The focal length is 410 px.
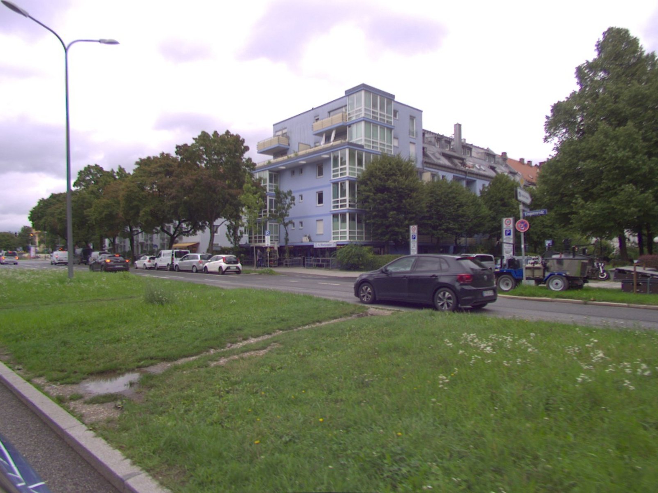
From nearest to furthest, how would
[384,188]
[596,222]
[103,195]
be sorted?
[596,222] → [384,188] → [103,195]

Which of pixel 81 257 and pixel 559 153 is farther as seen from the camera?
pixel 81 257

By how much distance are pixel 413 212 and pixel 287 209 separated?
1239 centimetres

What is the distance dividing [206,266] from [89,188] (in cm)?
4245

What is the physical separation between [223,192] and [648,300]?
126ft

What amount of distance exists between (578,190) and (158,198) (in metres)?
38.7

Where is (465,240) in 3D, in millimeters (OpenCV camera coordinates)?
(16686, -723, 50290)

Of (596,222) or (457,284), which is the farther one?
(596,222)

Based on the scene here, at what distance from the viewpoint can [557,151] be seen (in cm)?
3163

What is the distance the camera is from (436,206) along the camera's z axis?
1560 inches

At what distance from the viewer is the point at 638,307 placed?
36.6 ft

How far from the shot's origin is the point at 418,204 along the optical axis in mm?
35201

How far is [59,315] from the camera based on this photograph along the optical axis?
791cm

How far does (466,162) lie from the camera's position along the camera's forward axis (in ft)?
176

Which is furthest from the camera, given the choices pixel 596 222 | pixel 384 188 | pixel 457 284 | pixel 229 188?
pixel 229 188

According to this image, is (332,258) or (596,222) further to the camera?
(332,258)

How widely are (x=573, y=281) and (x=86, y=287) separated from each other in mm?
16975

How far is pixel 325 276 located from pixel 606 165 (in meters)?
19.8

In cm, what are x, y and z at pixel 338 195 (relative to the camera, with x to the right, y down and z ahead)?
(81, -436, 3633)

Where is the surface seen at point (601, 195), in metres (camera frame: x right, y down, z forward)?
(21.38, -3.88, 32.25)

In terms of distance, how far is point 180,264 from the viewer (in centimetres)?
3529

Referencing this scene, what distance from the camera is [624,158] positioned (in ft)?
80.4

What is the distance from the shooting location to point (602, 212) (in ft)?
85.6
